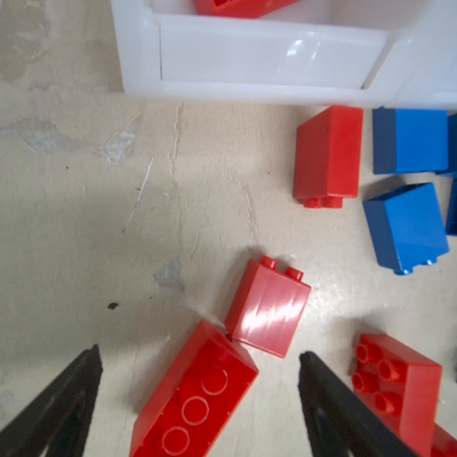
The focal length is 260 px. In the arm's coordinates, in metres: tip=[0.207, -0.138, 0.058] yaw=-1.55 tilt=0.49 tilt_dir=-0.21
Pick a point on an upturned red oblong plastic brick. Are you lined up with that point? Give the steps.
Upturned red oblong plastic brick: at (196, 399)
Going straight down, the gripper lands at: (189, 321)
Gap right in the image ≈ 0.001 m
Gap up in the image ≈ -0.028 m
Image right, in the arm's axes = (cos(yaw), sin(yaw)) = (cos(-1.55), sin(-1.55)) = (0.021, -1.000)
Image up, in the arm's axes = (-sin(yaw), cos(yaw)) = (1.000, 0.021)
Move = gap right × image right + gap up × image up = 0.001 × (0.021, -1.000) + (-0.028) × (1.000, 0.021) = (-0.028, -0.002) m
Goal = tip + move = (0.207, -0.138) + (-0.028, -0.002) = (0.179, -0.140) m
Length of the move = √((-0.028)² + (-0.002)²) = 0.028 m
Lined up (within 0.02 m)? 0.028 ≥ 0.02, so no
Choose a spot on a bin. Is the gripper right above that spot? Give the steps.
Bin: at (262, 59)
Going straight down, the gripper lands at: (189, 321)
Gap right in the image ≈ 0.025 m
Gap up in the image ≈ 0.110 m
Image right, in the arm's axes = (cos(yaw), sin(yaw)) = (cos(-1.55), sin(-1.55)) = (0.021, -1.000)
Image up, in the arm's axes = (-sin(yaw), cos(yaw)) = (1.000, 0.021)
Move = gap right × image right + gap up × image up = 0.025 × (0.021, -1.000) + 0.110 × (1.000, 0.021) = (0.111, -0.023) m
Goal = tip + move = (0.207, -0.138) + (0.111, -0.023) = (0.318, -0.161) m
Length of the move = √(0.111² + (-0.023)²) = 0.113 m
Lined up (within 0.02 m)? 0.113 ≥ 0.02, so no
